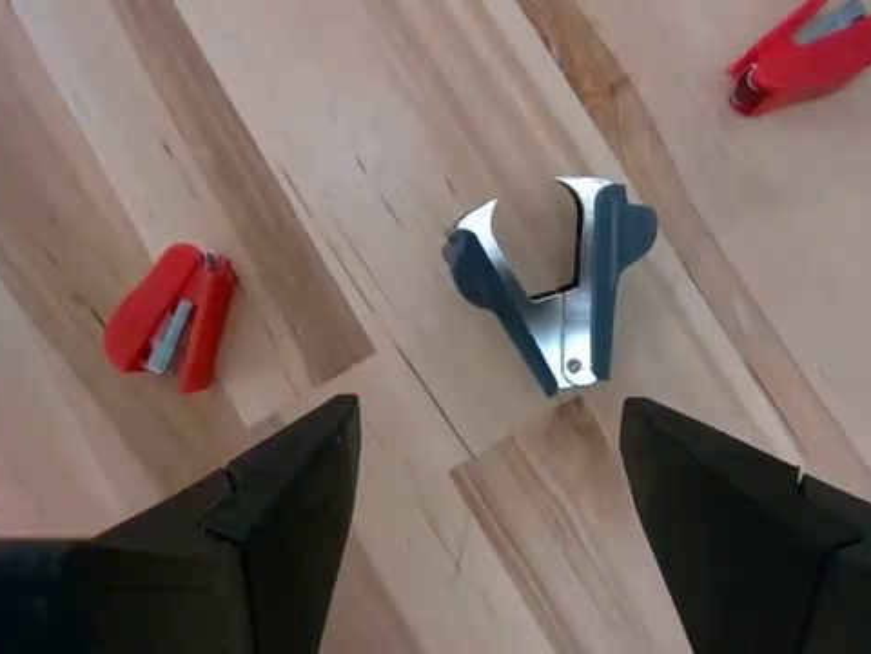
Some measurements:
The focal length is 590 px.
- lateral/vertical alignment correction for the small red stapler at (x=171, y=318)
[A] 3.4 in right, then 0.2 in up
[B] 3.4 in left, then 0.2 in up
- [B] 3.4 in left, then 0.2 in up
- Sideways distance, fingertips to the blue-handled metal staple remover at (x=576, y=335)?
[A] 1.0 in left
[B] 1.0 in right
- [B] 1.0 in right
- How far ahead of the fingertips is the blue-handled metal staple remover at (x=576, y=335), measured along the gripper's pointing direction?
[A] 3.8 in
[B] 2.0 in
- [B] 2.0 in
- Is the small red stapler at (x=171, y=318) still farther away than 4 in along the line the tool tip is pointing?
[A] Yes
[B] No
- [B] No
